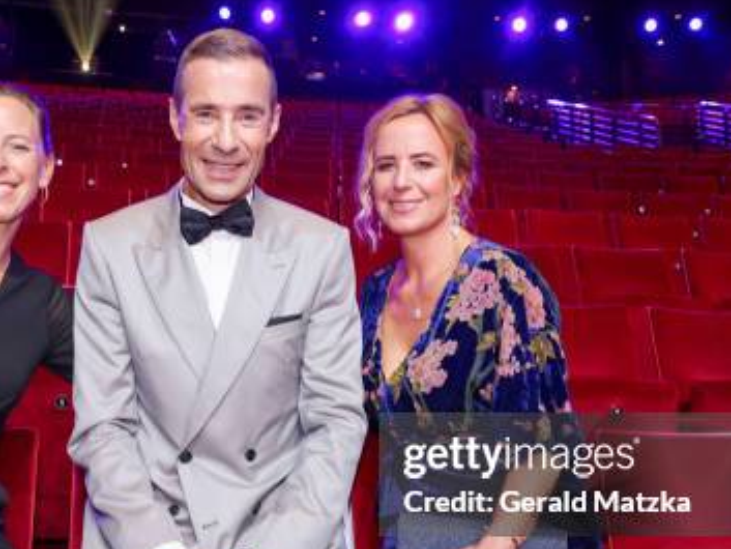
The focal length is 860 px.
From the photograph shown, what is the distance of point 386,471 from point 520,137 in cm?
698

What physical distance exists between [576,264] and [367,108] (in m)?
6.91

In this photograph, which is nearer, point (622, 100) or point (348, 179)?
point (348, 179)

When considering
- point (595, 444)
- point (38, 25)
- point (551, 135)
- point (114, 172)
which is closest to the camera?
point (595, 444)

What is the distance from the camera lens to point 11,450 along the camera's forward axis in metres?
1.21

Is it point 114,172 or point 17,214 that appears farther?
point 114,172

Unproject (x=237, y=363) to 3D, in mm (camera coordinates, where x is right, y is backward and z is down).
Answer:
(-176, -1158, 122)

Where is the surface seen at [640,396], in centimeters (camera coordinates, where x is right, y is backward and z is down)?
(61, -197, 27)

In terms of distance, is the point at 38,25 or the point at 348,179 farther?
the point at 38,25

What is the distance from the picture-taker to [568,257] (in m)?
3.15

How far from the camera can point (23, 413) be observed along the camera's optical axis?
169cm

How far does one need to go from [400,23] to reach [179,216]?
13.2 meters

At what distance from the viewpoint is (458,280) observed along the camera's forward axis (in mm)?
1342

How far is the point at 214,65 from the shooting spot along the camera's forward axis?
3.94 feet

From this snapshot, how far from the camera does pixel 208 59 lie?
3.96 ft

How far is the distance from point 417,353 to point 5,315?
62 centimetres

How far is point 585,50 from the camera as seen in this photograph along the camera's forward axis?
14461 mm

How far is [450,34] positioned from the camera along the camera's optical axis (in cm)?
1394

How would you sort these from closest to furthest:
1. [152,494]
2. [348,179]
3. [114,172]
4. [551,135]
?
[152,494] → [114,172] → [348,179] → [551,135]

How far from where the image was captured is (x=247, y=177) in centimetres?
124

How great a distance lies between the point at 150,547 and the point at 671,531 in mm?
963

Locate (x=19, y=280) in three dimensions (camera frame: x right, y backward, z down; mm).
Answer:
(-525, -1257, 8)

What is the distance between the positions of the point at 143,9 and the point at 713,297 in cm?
1179
